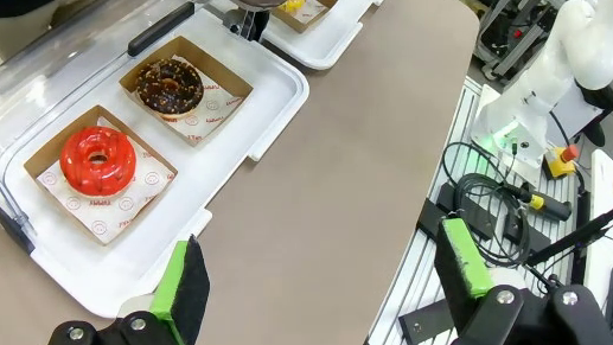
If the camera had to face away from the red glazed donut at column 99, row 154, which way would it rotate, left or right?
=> Right
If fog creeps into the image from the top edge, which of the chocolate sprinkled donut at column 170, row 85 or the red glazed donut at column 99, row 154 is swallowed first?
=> The chocolate sprinkled donut
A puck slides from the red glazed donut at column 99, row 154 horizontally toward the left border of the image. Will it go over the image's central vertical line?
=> No
